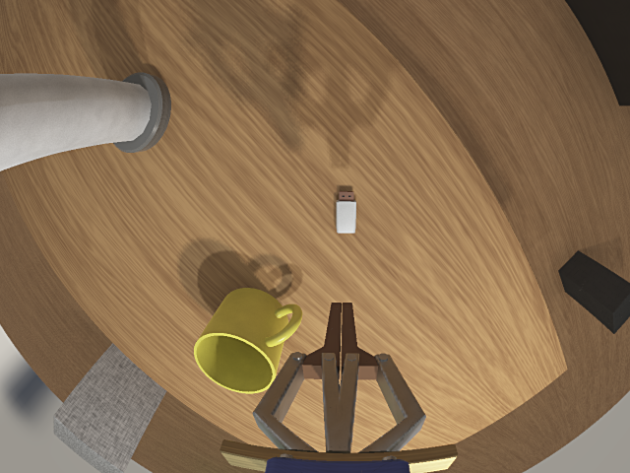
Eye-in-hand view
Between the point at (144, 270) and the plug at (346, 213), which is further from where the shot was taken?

The point at (144, 270)

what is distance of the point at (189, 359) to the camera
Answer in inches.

About 14.4 in

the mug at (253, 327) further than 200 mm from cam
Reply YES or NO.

YES

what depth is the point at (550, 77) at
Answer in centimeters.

About 70.4 cm

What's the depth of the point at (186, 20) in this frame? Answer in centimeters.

About 21.3 cm

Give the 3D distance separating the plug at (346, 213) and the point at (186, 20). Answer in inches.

About 11.0 in

